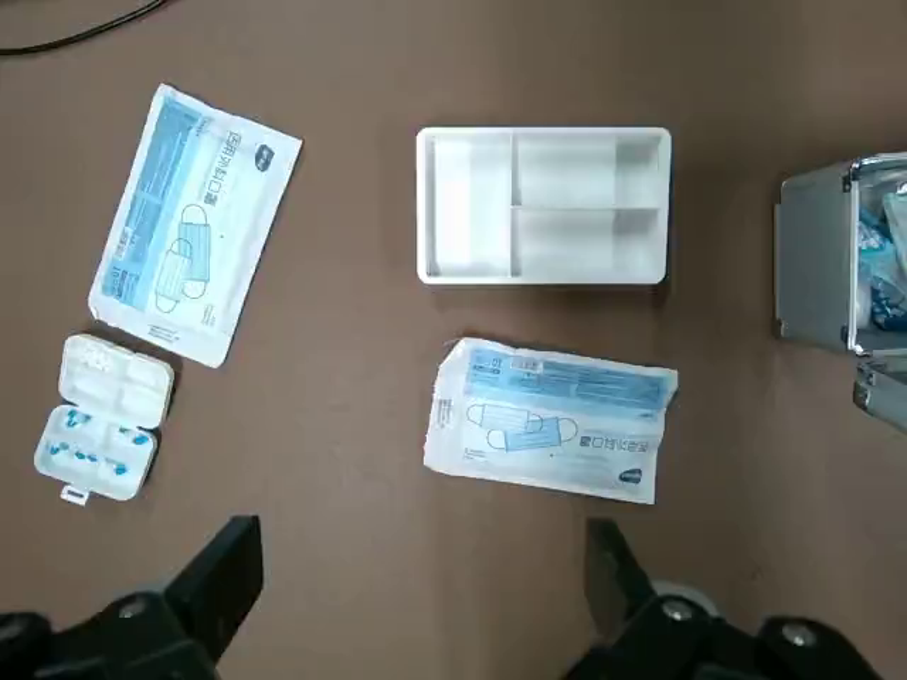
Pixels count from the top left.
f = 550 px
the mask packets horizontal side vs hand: Right.
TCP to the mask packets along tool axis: 39.8 cm.
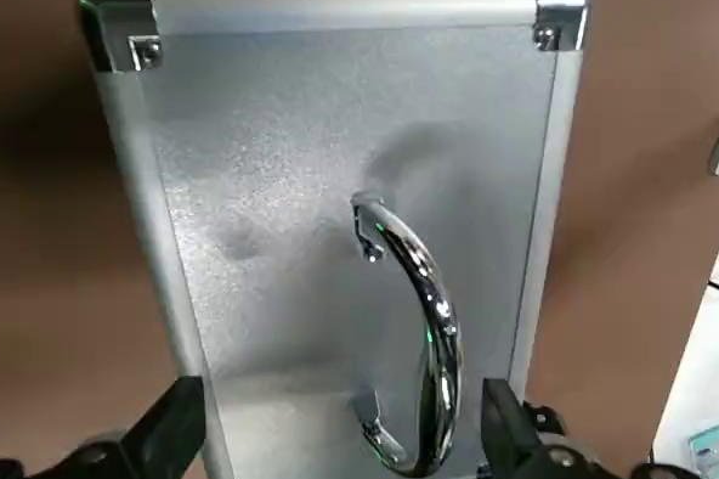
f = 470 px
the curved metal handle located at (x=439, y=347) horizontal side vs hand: Right.
